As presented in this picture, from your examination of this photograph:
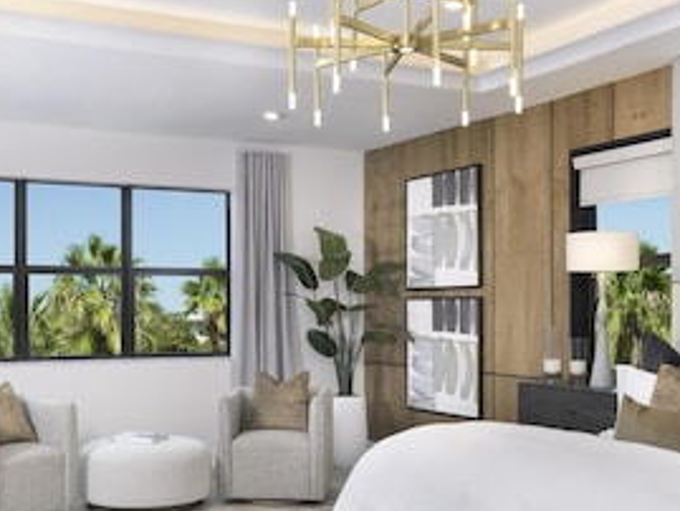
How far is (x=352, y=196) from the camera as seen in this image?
8683 mm

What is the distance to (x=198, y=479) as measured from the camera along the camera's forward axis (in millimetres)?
6206

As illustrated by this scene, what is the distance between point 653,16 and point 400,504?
2.66m

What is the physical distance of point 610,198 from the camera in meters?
5.89

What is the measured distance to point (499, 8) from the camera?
5.37m

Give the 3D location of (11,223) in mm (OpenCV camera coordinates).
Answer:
(-2307, -206, 7777)

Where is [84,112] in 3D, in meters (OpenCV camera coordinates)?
(-1.64, -0.91, 7.15)

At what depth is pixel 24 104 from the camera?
695 centimetres

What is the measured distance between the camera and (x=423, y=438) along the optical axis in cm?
402

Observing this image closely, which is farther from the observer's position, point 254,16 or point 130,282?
point 130,282

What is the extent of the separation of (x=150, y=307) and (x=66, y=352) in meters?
0.70

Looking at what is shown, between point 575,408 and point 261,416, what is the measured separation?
7.08 feet

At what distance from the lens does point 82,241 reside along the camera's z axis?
8.18 m

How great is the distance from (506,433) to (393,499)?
50 centimetres

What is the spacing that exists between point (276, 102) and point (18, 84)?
149cm

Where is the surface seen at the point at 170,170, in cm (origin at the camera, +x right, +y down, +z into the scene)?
(-125, -62, 811)

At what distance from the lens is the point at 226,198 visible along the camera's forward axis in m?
8.47

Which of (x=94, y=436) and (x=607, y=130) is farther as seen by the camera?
(x=94, y=436)

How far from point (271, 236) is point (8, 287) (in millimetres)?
1934

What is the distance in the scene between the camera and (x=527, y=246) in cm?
656
